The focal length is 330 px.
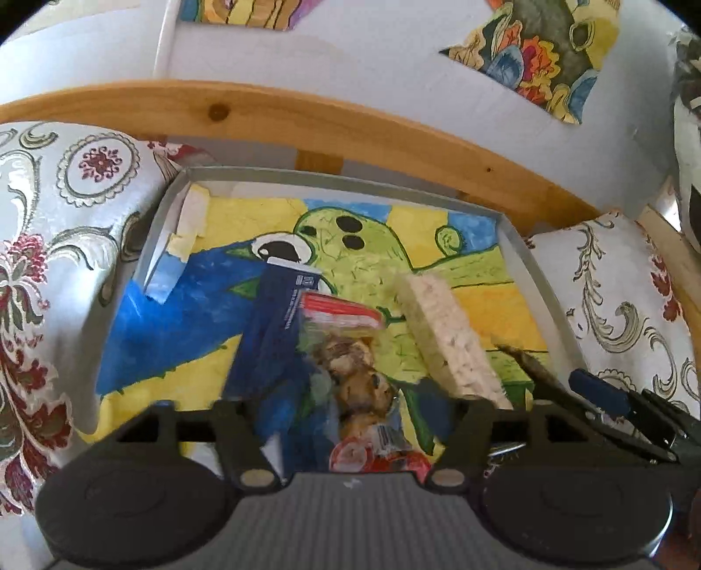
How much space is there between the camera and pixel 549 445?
0.063m

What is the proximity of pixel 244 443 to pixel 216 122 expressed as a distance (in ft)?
0.945

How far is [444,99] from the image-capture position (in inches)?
12.61

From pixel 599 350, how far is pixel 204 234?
0.389m

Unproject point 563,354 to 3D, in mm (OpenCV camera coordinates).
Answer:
(198, 47, 257)

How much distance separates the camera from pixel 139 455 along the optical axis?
5.7cm

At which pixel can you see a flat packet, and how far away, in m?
[280, 333], 0.216 m

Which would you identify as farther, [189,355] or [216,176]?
[216,176]

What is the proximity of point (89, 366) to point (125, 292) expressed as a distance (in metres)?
0.057

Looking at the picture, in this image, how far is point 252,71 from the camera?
0.271m

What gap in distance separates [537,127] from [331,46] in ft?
0.957

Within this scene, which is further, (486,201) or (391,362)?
(486,201)

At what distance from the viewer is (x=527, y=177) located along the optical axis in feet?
1.074

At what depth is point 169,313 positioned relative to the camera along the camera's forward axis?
19.3 centimetres

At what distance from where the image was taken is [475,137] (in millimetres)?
356

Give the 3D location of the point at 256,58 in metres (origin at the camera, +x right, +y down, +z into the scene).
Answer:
(-0.104, -0.262, 0.262)

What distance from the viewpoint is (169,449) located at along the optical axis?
6.2 cm

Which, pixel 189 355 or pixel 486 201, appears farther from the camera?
pixel 486 201
